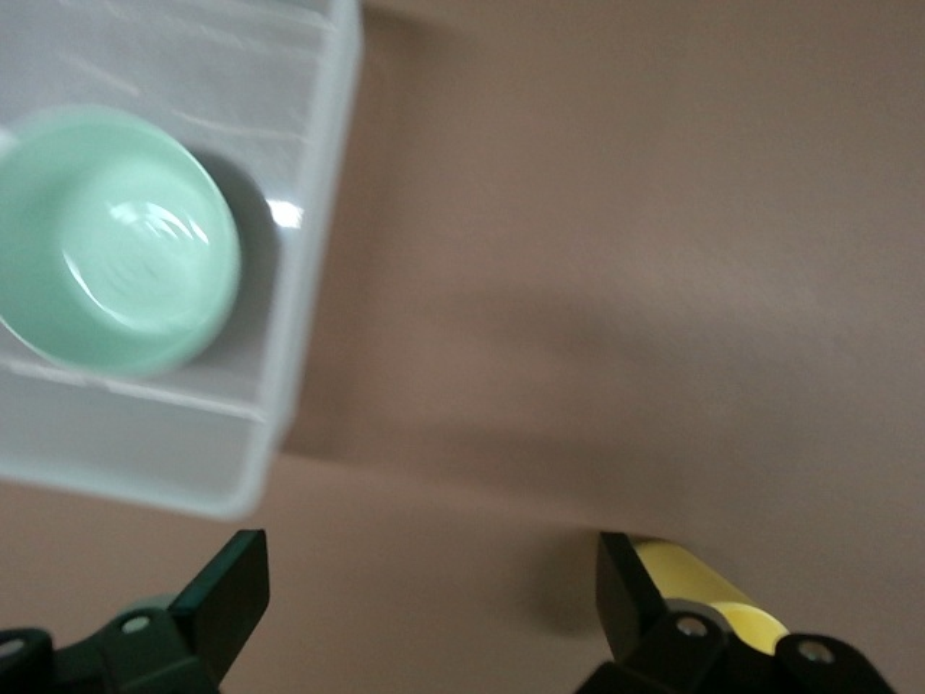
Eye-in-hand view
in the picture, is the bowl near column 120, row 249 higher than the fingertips yes
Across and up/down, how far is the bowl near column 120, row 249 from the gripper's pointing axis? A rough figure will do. 18 centimetres left, then 11 centimetres up
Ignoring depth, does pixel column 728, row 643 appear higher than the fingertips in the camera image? no
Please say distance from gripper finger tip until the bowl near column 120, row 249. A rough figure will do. 25 centimetres
